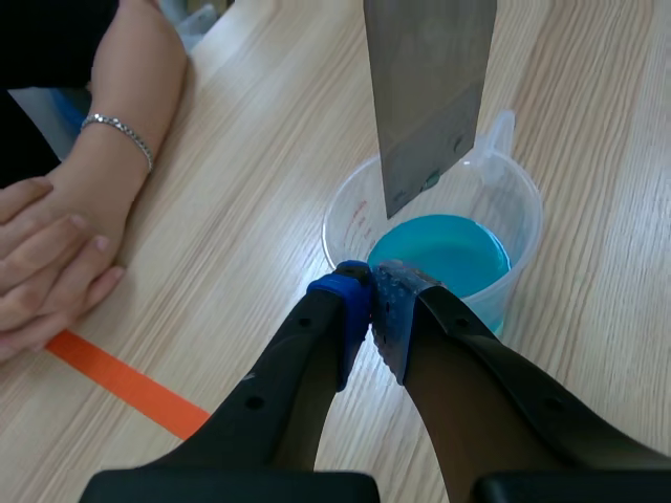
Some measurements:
Operator: Pixel (278, 38) vs the metal plate near (430, 94): is the first one farther from the camera? Yes or no?
Robot: yes
Operator: Which is the closer of the two, pixel (501, 146) or the worktop near (242, 157)?
Robot: pixel (501, 146)
Operator: What's the depth to pixel (500, 155)?
Robot: 182 millimeters
Operator: Quick one: pixel (282, 194) nearer the lens than pixel (197, 440)? Yes or no?
Robot: no
Operator: Can you tell how far pixel (93, 103) is from the camera?
Robot: 375 millimeters
